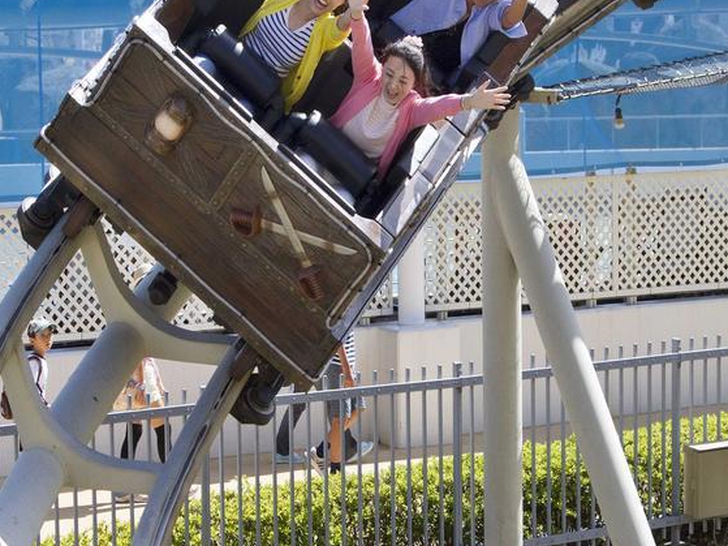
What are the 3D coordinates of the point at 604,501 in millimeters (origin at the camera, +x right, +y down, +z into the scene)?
(1097, 1038, 8230)

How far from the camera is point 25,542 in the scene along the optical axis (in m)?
5.70

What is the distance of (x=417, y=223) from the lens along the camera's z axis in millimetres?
6114

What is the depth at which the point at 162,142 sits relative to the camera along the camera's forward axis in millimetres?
5897

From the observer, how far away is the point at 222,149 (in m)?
5.87

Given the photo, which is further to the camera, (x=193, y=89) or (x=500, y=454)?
(x=500, y=454)

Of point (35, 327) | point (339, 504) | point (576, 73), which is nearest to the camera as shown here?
point (339, 504)

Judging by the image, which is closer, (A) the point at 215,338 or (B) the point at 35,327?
(A) the point at 215,338

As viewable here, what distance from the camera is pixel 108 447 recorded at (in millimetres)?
12757

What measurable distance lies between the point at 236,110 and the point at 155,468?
1.18m

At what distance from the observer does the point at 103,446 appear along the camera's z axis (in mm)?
12838

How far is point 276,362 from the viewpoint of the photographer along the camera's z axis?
19.6 ft

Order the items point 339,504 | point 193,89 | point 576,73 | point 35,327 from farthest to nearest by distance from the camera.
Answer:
point 576,73
point 35,327
point 339,504
point 193,89

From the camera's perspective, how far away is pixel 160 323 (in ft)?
21.8

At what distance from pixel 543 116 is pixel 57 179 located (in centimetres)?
1004

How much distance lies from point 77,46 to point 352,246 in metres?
9.02

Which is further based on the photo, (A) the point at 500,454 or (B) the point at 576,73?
(B) the point at 576,73

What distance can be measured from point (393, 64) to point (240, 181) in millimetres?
702

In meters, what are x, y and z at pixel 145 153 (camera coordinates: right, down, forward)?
(-0.72, -0.39, 5.98)

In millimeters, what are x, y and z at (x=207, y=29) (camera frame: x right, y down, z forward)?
(-563, -879, 6553)

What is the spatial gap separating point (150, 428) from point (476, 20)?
370 cm

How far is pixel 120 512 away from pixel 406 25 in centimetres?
432

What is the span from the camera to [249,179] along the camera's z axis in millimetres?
5872
